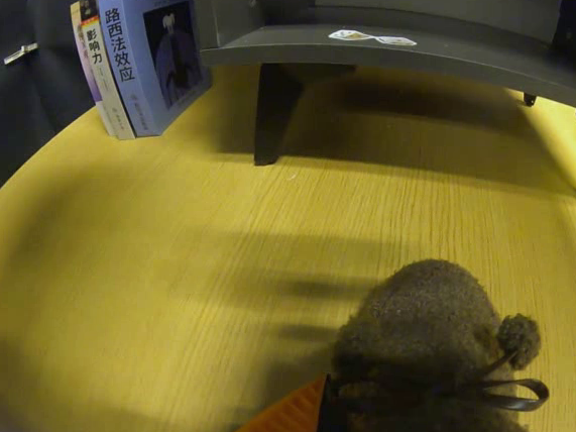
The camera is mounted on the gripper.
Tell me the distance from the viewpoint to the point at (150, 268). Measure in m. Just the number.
0.22
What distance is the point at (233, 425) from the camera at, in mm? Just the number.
137
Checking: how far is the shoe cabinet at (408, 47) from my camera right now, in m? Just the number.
0.16
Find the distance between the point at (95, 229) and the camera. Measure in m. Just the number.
0.25
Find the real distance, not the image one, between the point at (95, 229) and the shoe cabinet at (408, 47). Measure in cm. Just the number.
28
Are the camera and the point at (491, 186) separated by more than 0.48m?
No.
